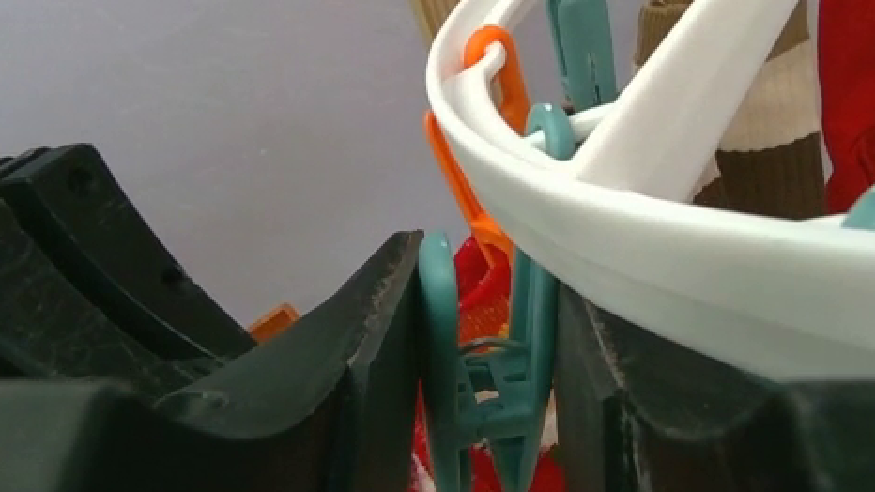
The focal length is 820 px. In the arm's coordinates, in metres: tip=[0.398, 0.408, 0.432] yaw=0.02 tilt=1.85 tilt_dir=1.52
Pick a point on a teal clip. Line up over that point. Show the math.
Teal clip: at (489, 376)
Spot straight below the gripper: (482, 251)
Gap right in the image ≈ 0.001 m
Gap up in the image ≈ -0.027 m
Image right, in the arm's axes = (cos(yaw), sin(yaw)) = (cos(0.02), sin(0.02)) = (1.000, 0.020)
Image up, in the arm's axes = (-sin(yaw), cos(yaw)) = (-0.020, 1.000)
Move = gap right × image right + gap up × image up = 0.001 × (1.000, 0.020) + (-0.027) × (-0.020, 1.000) = (0.002, -0.027) m
Goal = tip + move = (0.398, 0.408) + (0.002, -0.027) = (0.400, 0.381) m
Distance to move = √(0.002² + (-0.027)²) = 0.027 m
Already lined up (within 0.02 m)? 0.027 ≥ 0.02, so no
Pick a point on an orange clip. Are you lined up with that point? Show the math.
Orange clip: at (489, 34)
Spot straight below the gripper: (482, 251)
Gap right in the image ≈ 0.007 m
Gap up in the image ≈ 0.040 m
Image right, in the arm's axes = (cos(yaw), sin(yaw)) = (cos(0.02), sin(0.02)) = (1.000, 0.020)
Image up, in the arm's axes = (-sin(yaw), cos(yaw)) = (-0.020, 1.000)
Move = gap right × image right + gap up × image up = 0.007 × (1.000, 0.020) + 0.040 × (-0.020, 1.000) = (0.006, 0.040) m
Goal = tip + move = (0.398, 0.408) + (0.006, 0.040) = (0.404, 0.448) m
Distance to move = √(0.006² + 0.040²) = 0.040 m
Lined up (within 0.02 m)? 0.040 ≥ 0.02, so no
